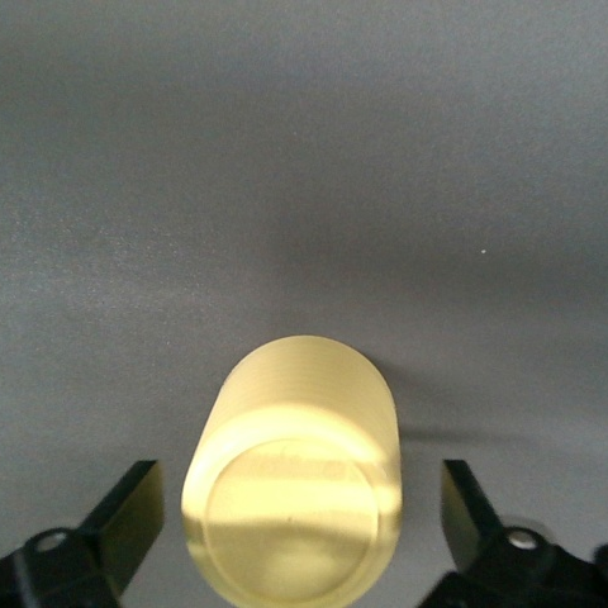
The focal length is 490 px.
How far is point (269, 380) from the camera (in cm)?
14.0
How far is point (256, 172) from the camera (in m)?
0.195
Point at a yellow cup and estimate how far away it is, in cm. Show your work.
Position in the image: (293, 488)
Opposite edges: (188, 471), (399, 471)
Size in the image = 399 − 188 = 211 px
Real size ≈ 5.4 cm
Distance from the camera = focal length × real size ÷ size in the image = 490 × 5.4 ÷ 211 = 12.5 cm
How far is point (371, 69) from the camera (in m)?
0.193
